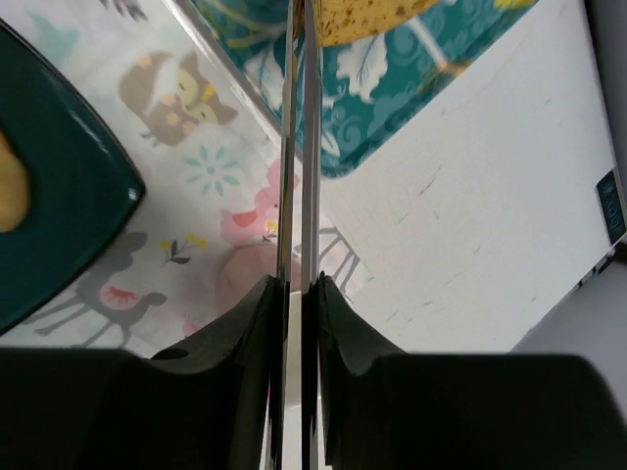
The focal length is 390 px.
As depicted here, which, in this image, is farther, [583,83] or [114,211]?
[583,83]

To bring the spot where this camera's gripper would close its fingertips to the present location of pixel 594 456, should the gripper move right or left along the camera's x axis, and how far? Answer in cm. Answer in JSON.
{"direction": "right", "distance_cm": 2.8}

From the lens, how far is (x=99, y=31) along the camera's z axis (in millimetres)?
230

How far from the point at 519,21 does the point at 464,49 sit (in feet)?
0.225

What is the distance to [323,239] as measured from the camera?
1.095ft

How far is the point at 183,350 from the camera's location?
7.7 centimetres

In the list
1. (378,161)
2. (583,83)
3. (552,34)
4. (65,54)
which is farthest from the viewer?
(583,83)

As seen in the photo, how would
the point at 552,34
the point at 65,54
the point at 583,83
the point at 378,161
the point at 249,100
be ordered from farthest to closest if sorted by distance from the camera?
the point at 583,83, the point at 552,34, the point at 378,161, the point at 249,100, the point at 65,54

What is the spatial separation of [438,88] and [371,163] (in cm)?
8.1

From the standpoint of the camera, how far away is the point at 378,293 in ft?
1.241

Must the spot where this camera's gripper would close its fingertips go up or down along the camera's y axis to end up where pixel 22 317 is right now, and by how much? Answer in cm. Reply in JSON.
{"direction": "down", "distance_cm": 3.4}

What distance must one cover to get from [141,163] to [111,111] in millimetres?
37

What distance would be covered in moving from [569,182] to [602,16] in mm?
167

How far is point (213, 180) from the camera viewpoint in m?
0.283

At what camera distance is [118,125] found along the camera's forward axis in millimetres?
248

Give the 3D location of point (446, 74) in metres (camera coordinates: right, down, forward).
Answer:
(0.111, -0.139, 0.318)

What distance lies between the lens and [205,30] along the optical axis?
25.0 centimetres

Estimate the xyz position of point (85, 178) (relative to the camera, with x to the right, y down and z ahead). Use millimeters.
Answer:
(-140, -38, 234)

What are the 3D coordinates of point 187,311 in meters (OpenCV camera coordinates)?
(-0.101, 0.057, 0.307)

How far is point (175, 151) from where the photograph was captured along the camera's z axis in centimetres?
26.6

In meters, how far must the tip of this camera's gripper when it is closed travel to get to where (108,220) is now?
0.162

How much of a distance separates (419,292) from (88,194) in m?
0.309

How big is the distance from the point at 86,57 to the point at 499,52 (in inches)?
13.05

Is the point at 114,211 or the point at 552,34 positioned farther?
the point at 552,34

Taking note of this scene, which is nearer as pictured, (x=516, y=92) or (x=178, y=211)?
(x=178, y=211)

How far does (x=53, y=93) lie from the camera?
0.214 metres

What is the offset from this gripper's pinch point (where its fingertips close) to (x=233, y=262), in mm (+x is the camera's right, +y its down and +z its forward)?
(-58, 1, 157)
